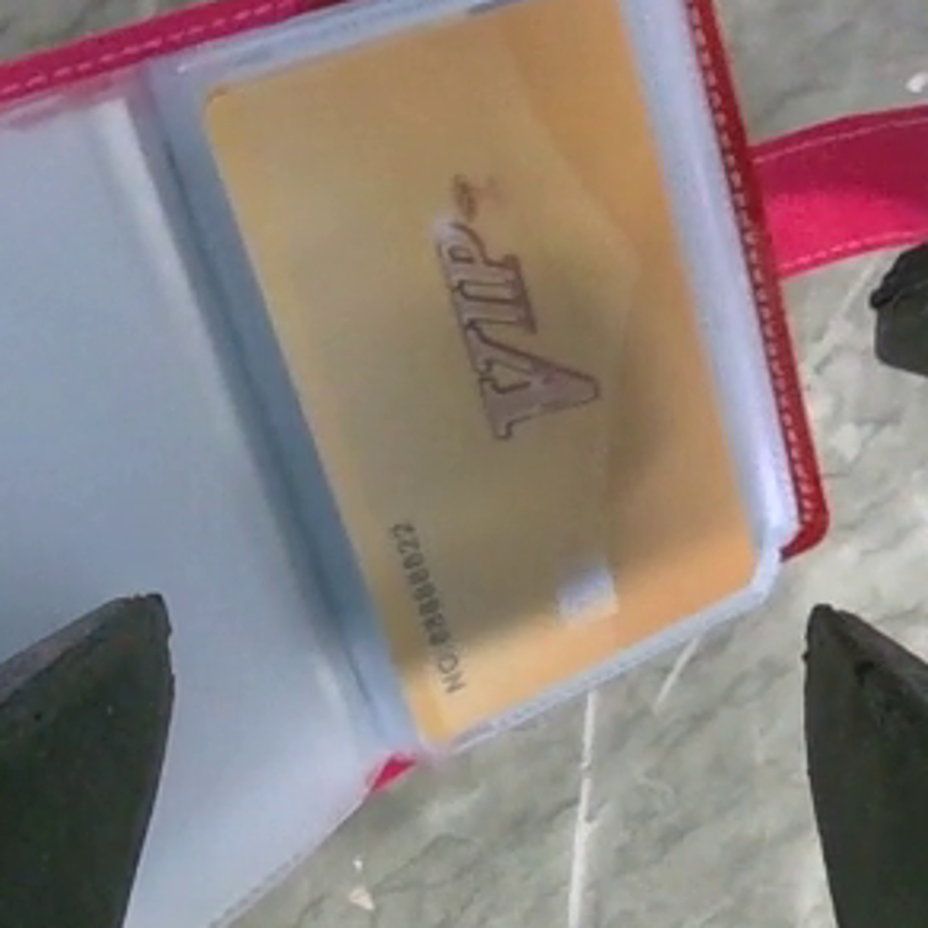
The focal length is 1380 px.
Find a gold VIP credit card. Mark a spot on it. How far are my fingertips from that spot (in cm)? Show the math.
Where the fingertips would meet: at (483, 631), depth ~ 14.9 cm
Gold VIP credit card: at (436, 160), depth ~ 16.4 cm
Forward = object depth - fingertip depth = 16.4 - 14.9 = 1.5 cm
Right of the fingertips ~ -0.6 cm
Down from the fingertips ~ -5.4 cm
Straight-line distance = sqrt(forward**2 + right**2 + down**2) = sqrt(1.5**2 + (-0.6)**2 + (-5.4)**2) = 5.6 cm
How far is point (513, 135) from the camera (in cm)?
16.8
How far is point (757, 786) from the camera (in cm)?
23.4
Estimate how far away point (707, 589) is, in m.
0.20
